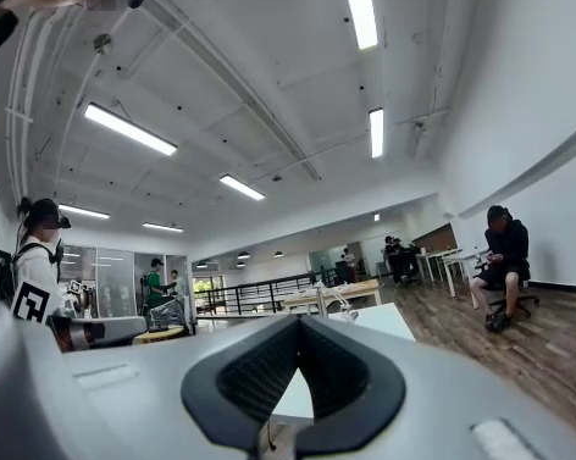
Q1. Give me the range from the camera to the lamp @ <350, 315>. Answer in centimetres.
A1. About 61.6 centimetres

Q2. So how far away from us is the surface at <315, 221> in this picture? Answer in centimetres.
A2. About 467.4 centimetres

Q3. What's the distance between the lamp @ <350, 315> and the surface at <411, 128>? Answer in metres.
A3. About 4.012 metres

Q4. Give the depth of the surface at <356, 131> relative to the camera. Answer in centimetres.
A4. About 314.6 centimetres

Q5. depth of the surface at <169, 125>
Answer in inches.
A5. About 99.7 inches

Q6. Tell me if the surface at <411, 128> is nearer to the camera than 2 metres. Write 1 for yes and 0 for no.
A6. 0

